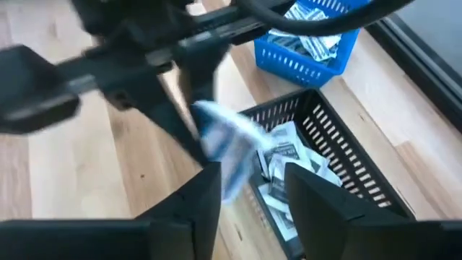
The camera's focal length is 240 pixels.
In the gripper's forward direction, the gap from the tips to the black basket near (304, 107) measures 15.8 cm.
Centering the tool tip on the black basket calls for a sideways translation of 7.1 cm right.
